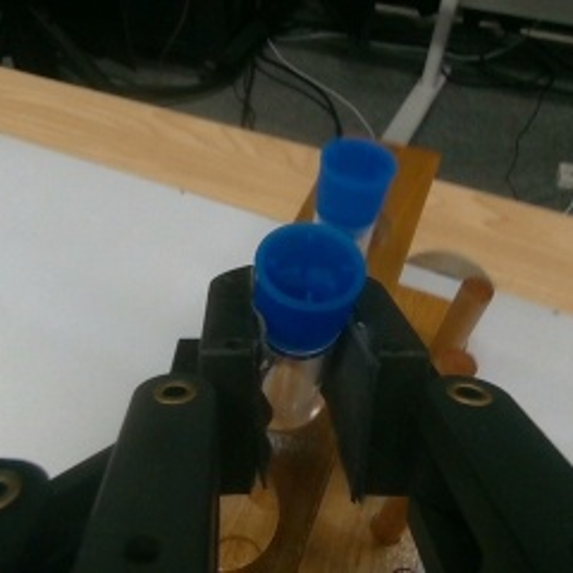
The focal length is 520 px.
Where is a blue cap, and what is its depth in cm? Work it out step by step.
Pixel: (359, 161)
Opposite edges: (317, 180), (386, 188)
Size in pixels = √((386 − 317)² + (188 − 180)²) = 69 px
Actual size ≈ 1.4 cm
Depth = focal length × actual size ÷ size in pixels = 520 × 1.4 ÷ 69 = 10.6 cm
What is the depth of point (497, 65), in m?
1.632
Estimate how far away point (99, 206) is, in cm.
29.4
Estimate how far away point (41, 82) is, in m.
0.429
